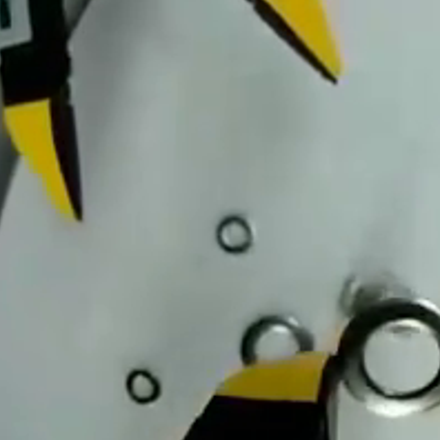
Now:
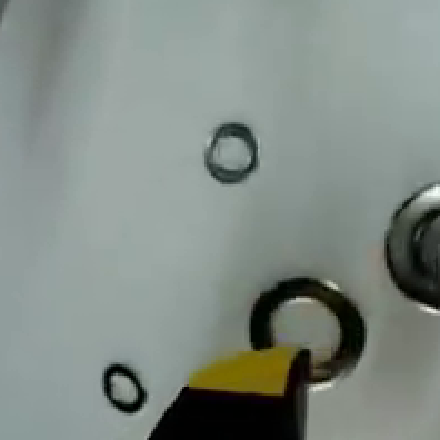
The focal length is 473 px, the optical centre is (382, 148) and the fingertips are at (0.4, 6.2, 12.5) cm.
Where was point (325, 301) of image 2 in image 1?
[294, 332]
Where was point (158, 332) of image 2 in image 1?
[174, 347]
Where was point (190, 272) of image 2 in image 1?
[201, 308]
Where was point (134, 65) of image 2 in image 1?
[162, 158]
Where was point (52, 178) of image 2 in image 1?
[91, 234]
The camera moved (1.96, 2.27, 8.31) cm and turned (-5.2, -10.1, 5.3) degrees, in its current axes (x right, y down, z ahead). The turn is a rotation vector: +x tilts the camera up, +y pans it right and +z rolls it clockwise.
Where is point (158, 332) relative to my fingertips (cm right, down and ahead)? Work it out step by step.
Match in image 1: (174, 347)
Lens distortion: large, but it has little effect on this depth
With the camera's turn undone = (174, 347) rotated by (5.2, 10.1, -5.3) degrees = (288, 302)
Shift in x = 288 - 158 = 130 px
Pixels from centre = 288 - 382 = -94 px
Depth = (focal length * move right - pixels from centre * move ahead) / shift = (473 * 1.96 - (-94) * 8.31) / 130 = (927.08 - (-781.14)) / 130 = 1708.22 / 130 = 13.1 cm
Right of the camera: about -7.1 cm
Down from the camera: about 5.9 cm
From the fingertips = (right, down, depth) - fingertips = (-7.1, 5.9, 13.1) - (0.4, 6.2, 12.5) = (-7.5, -0.3, 0.6) cm
Between the fingers? no
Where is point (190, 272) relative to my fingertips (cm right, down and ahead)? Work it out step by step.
Match in image 1: (201, 308)
Lens distortion: large, but it has little effect on this depth
With the camera's turn undone = (201, 308) rotated by (5.2, 10.1, -5.3) degrees = (307, 266)
Shift in x = 307 - 190 = 117 px
Pixels from centre = 307 - 382 = -75 px
Depth = (focal length * move right - pixels from centre * move ahead) / shift = (473 * 1.96 - (-75) * 8.31) / 117 = (927.08 - (-623.25)) / 117 = 1550.33 / 117 = 13.3 cm
Right of the camera: about -5.9 cm
Down from the camera: about 3.8 cm
From the fingertips = (right, down, depth) - fingertips = (-5.9, 3.8, 13.3) - (0.4, 6.2, 12.5) = (-6.3, -2.4, 0.8) cm
Between the fingers? no
